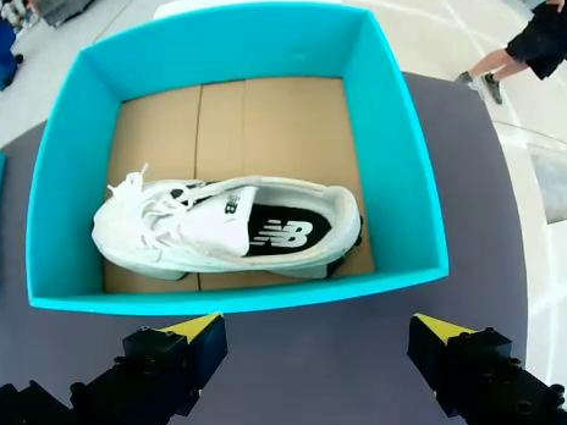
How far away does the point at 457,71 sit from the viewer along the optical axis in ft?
4.55

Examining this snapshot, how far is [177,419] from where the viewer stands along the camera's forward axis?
0.791 feet

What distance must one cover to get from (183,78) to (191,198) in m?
0.22

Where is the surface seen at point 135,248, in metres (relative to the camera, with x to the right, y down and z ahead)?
(-0.143, 0.032, 0.215)

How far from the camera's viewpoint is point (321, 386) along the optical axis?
259mm

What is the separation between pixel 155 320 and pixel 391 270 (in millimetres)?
286

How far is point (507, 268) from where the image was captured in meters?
0.30

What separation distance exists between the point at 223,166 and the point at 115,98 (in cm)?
22.8

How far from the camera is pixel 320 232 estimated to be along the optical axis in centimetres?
25.4

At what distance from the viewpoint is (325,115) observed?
33.2 centimetres

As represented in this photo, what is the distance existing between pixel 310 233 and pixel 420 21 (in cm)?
235.5

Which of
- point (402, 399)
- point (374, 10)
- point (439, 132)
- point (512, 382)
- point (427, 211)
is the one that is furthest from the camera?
point (374, 10)

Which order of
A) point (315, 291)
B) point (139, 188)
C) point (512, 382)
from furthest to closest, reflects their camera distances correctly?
point (139, 188)
point (315, 291)
point (512, 382)

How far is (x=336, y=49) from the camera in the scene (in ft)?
0.94

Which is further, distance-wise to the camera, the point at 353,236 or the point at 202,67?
the point at 202,67

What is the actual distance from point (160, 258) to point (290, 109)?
0.809 ft

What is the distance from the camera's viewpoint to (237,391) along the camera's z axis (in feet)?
0.84

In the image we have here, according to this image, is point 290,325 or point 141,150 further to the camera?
point 141,150

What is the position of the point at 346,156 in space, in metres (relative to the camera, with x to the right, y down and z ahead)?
(0.080, -0.073, 0.321)

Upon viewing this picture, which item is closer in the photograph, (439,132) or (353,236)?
(353,236)

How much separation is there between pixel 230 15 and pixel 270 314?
34.5cm

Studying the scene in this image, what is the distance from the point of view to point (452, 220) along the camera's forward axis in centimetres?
31.4

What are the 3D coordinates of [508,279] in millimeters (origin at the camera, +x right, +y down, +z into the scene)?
(370, 108, 295)
